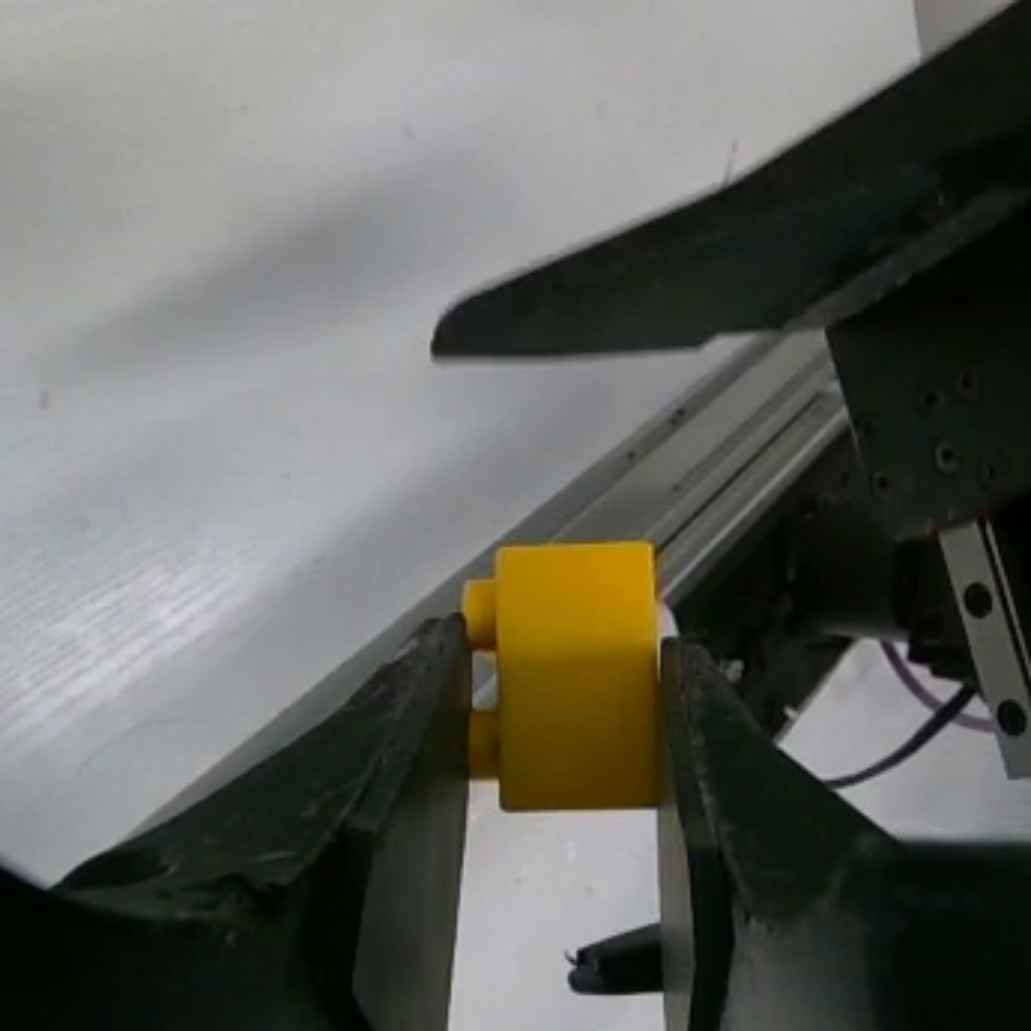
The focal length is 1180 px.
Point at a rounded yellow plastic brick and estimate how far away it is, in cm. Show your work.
Pixel: (563, 620)
Edges: (560, 545), (560, 808)
Apparent size = 808 - 545 = 263 px
True size ≈ 3.3 cm
Depth = focal length × true size / apparent size = 1180 × 3.3 / 263 = 14.8 cm
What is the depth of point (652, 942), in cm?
15.4
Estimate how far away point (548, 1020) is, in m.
0.447
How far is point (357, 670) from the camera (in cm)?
36.5
